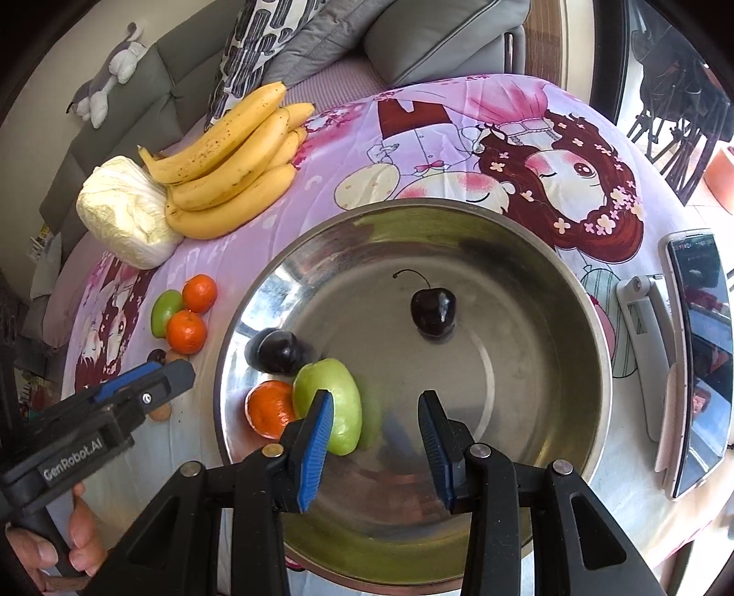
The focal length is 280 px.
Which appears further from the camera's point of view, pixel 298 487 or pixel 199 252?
pixel 199 252

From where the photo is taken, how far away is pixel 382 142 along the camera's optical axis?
0.252m

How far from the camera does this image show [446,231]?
0.170 m

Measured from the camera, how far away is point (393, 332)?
0.584 feet

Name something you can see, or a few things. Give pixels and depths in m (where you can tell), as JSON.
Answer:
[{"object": "green fruit", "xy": [333, 406]}, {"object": "metal bowl", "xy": [592, 330], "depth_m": 0.109}, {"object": "stand", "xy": [648, 359]}, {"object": "dark plum", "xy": [275, 351], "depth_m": 0.174}, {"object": "tangerine", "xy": [269, 408], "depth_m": 0.153}, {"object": "cherry", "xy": [432, 310], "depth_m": 0.153}]

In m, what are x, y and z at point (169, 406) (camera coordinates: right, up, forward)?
(-0.195, -0.079, 0.210)

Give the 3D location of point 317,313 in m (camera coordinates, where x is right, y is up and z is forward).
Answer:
(-0.039, 0.007, 0.198)

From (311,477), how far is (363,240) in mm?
154

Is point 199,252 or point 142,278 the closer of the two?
point 199,252

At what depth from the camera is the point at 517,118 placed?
8.36 inches

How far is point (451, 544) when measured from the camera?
0.112m

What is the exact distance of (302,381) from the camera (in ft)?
0.480

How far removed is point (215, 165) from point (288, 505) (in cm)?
31.5

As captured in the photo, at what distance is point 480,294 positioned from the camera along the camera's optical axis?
6.58 inches

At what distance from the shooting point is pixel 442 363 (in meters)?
0.162

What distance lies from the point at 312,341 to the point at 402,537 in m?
0.140

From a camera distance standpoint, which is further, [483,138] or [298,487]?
[483,138]

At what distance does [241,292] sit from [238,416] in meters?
0.111
